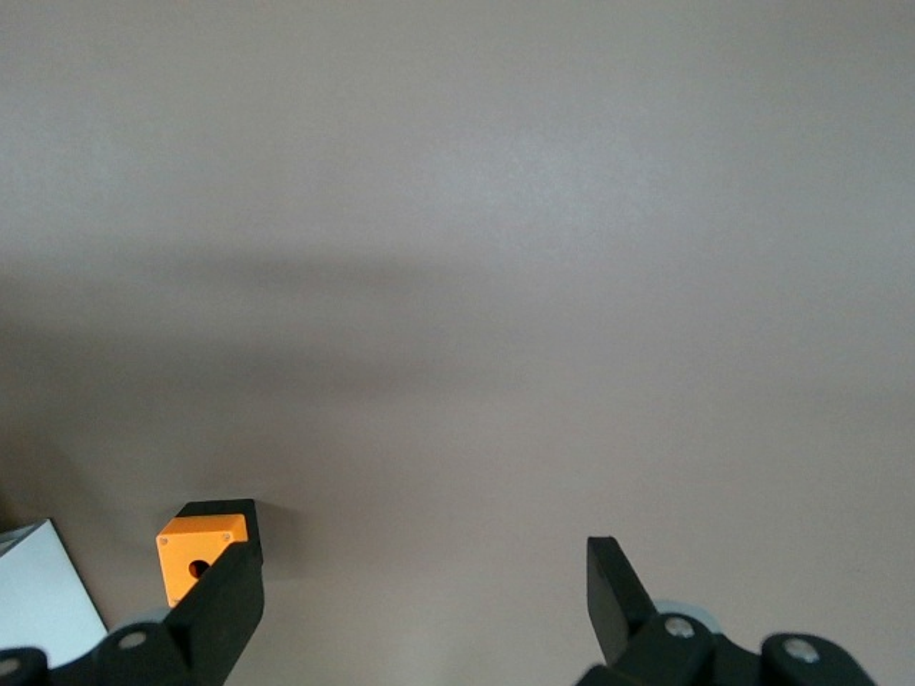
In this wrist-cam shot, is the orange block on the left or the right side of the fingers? Left
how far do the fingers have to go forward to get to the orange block About 33.1cm
